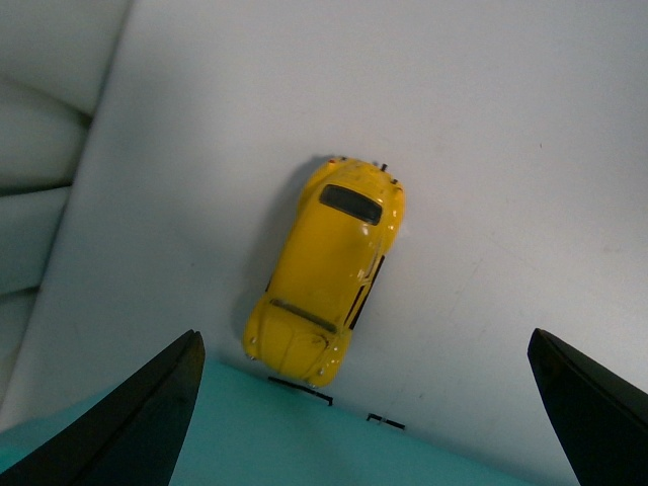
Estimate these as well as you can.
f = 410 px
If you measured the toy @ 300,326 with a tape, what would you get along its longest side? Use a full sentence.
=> The span of the toy @ 300,326 along its longest direction is 99 mm.
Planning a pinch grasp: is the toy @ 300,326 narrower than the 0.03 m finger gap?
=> No
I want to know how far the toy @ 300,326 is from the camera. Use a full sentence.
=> The range from the camera to the toy @ 300,326 is 169 mm.
